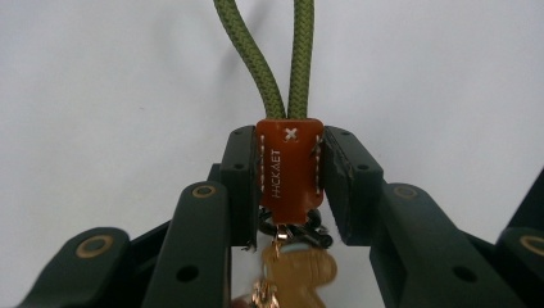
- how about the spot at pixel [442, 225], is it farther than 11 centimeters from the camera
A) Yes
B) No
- B
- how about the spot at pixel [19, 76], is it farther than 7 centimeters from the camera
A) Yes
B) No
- A
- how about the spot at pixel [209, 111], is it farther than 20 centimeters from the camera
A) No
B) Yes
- A
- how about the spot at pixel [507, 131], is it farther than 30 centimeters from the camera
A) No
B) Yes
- A
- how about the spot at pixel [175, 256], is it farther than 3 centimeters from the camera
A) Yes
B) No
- A
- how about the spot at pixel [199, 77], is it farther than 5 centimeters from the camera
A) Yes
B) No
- A
